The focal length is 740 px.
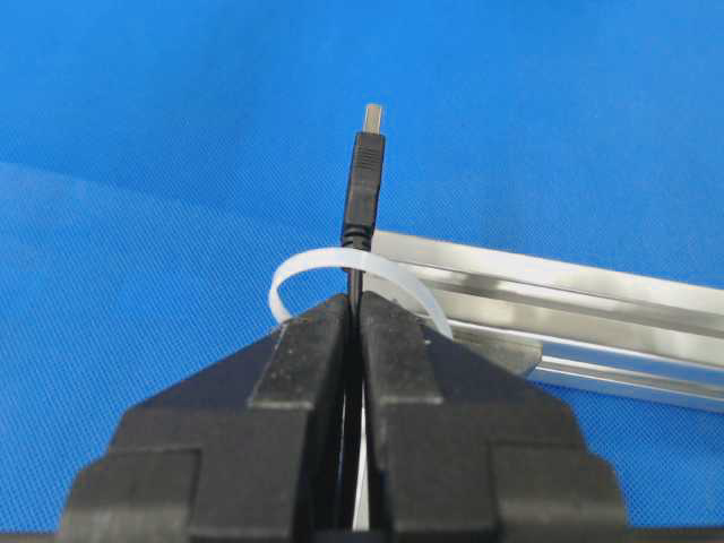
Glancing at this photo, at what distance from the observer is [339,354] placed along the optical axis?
13.1 centimetres

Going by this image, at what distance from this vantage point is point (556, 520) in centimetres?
7.7

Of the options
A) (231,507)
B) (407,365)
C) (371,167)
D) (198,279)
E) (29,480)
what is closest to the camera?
(231,507)

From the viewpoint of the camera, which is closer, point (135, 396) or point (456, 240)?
point (135, 396)

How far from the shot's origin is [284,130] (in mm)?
252

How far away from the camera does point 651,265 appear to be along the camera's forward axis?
0.784 ft

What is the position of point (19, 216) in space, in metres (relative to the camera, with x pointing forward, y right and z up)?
(0.223, -0.102, 0.020)

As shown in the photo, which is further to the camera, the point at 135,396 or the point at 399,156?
the point at 399,156

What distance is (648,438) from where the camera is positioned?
20.8 centimetres

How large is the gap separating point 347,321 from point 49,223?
127mm

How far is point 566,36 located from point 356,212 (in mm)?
189

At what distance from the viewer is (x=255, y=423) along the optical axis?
86 millimetres

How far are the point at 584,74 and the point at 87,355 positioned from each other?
0.678 feet

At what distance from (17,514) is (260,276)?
3.54 inches

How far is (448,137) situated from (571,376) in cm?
9.8

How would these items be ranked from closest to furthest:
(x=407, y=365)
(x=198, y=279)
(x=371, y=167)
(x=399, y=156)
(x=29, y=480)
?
(x=407, y=365) < (x=371, y=167) < (x=29, y=480) < (x=198, y=279) < (x=399, y=156)

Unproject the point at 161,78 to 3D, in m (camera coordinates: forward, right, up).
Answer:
(0.258, -0.069, 0.072)

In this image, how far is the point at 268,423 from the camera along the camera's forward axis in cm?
8.7

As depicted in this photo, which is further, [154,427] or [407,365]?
[407,365]

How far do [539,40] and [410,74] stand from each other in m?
0.058

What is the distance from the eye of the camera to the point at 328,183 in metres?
0.242

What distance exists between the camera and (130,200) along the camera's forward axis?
0.755 ft

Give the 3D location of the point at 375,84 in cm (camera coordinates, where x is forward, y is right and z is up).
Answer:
(26.8, 0.6, 7.2)
